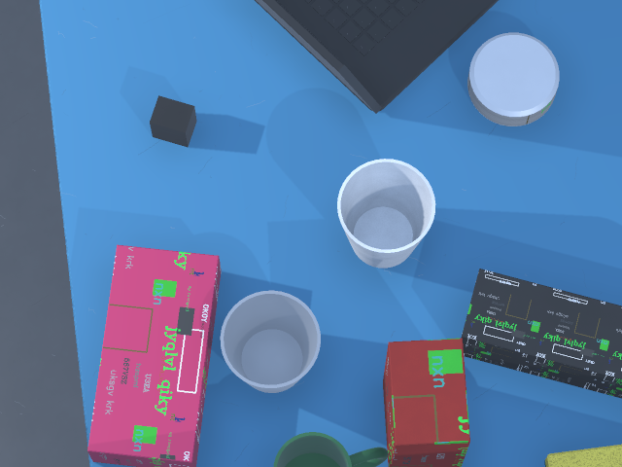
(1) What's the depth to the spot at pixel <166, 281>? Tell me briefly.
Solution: I'd say 198 centimetres.
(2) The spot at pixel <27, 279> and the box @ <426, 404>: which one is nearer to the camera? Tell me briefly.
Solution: The box @ <426, 404>, it seems.
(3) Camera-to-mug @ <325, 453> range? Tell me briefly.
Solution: Estimated at 198 centimetres.
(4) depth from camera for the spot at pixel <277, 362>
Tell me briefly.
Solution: 201 centimetres, roughly.
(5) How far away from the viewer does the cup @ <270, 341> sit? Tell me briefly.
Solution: Roughly 201 centimetres.
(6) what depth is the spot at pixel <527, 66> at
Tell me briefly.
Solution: The spot at pixel <527, 66> sits about 206 centimetres away.
